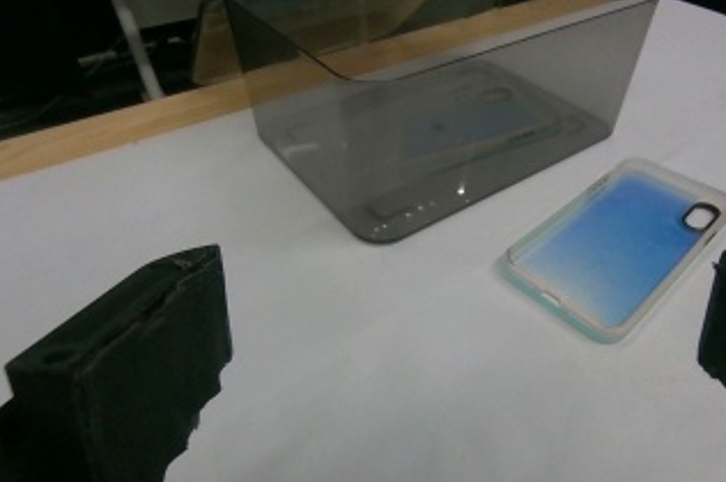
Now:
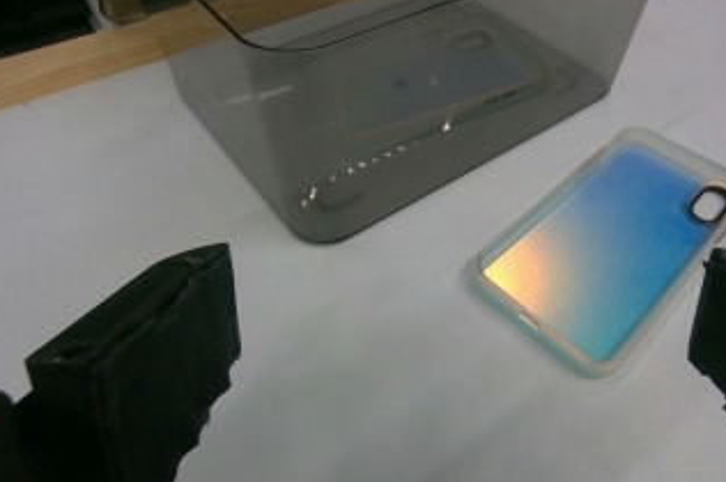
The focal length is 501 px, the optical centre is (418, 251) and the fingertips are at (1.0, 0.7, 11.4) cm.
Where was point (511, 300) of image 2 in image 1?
[537, 283]
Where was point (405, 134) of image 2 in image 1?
[445, 162]
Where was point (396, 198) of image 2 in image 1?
[438, 210]
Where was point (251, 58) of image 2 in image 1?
[343, 90]
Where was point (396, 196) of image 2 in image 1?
[438, 209]
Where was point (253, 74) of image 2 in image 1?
[342, 101]
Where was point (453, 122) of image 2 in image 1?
[484, 155]
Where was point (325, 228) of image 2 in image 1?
[381, 232]
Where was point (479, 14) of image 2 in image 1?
[499, 75]
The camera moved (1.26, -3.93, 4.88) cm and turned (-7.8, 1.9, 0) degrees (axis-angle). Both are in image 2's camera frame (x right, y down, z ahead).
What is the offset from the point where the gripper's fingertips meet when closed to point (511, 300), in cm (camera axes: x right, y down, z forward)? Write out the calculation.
Match in image 1: (537, 283)
Lens distortion: small
Corrected for the turn = (537, 283) rotated by (7.8, -1.9, 0) degrees = (520, 215)
Shift in y = 215 - 300 = -85 px
Pixels from centre = 215 - 251 = -36 px
Depth = (focal length * move down - pixels from centre * move ahead) / shift = (501 * (-3.93) - (-36) * 4.88) / (-85) = (-1968.93 - (-175.68)) / (-85) = -1793.25 / (-85) = 21.1 cm
Right of the camera = (x - centre x) * depth / focal length = (511 - 418) * 21.1 / 501 = 3.9 cm
Down from the camera = (y - centre y) * depth / focal length = (300 - 251) * 21.1 / 501 = 2.1 cm
Offset = (right, down, depth) - fingertips = (3.9, 2.1, 21.1) - (1.0, 0.7, 11.4) = (2.9, 1.4, 9.7) cm
If I closed now, would that point be between the fingertips? no
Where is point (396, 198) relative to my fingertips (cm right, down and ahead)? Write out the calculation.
Match in image 1: (438, 210)
Lens distortion: small
Corrected for the turn = (438, 210) rotated by (7.8, -1.9, 0) degrees = (422, 140)
Shift in y = 140 - 198 = -58 px
Pixels from centre = 140 - 251 = -111 px
Depth = (focal length * move down - pixels from centre * move ahead) / shift = (501 * (-3.93) - (-111) * 4.88) / (-58) = (-1968.93 - (-541.68)) / (-58) = -1427.25 / (-58) = 24.6 cm
Right of the camera = (x - centre x) * depth / focal length = (396 - 418) * 24.6 / 501 = -1.1 cm
Down from the camera = (y - centre y) * depth / focal length = (198 - 251) * 24.6 / 501 = -2.6 cm
Offset = (right, down, depth) - fingertips = (-1.1, -2.6, 24.6) - (1.0, 0.7, 11.4) = (-2.1, -3.3, 13.2) cm
If I closed now, would that point be between the fingertips? no
